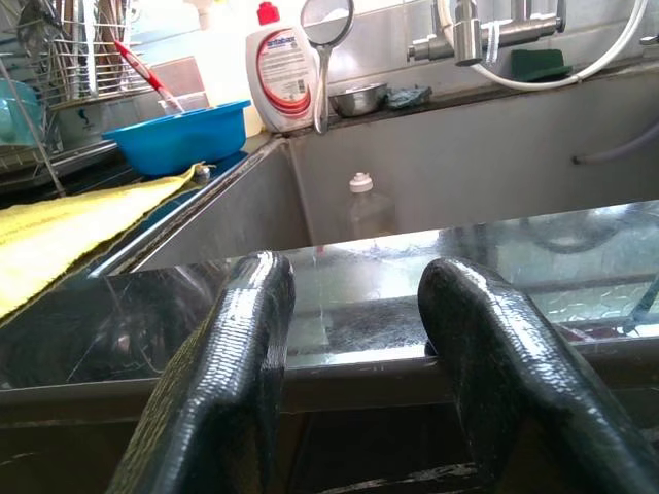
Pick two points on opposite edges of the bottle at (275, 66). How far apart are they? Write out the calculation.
True size ≈ 9.1 cm
Edges: (247, 69), (316, 63)
Apparent size = √((316 - 247)² + (69 - 63)²) = 69 px
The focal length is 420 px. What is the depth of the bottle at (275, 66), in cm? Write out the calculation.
Distance from the camera = focal length · true size / apparent size = 420 · 9.1 / 69 = 55.4 cm
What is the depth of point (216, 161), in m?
0.467
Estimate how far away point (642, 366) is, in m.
0.094
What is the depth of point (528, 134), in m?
0.538
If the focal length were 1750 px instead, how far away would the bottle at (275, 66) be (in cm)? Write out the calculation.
Distance from the camera = focal length · true size / apparent size = 1750 · 9.1 / 69 = 230.8 cm
